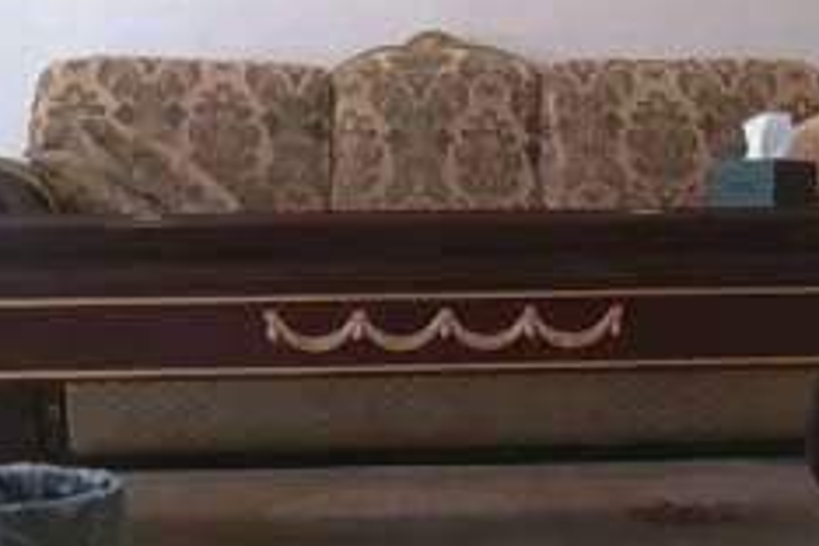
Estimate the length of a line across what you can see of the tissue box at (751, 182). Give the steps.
Actual span ≈ 15.4 cm
Endpoints: (712, 182), (817, 182)
Span in pixels = 817 − 712 = 105 px
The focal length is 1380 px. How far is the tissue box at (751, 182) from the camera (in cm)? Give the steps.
Distance = focal length × actual span / span in pixels = 1380 × 15.4 / 105 = 202.4 cm
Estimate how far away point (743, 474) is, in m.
2.791
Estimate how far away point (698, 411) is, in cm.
293.4
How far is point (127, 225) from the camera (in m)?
1.563
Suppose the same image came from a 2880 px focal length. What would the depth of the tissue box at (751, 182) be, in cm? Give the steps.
Distance = focal length × actual span / span in pixels = 2880 × 15.4 / 105 = 422.4 cm
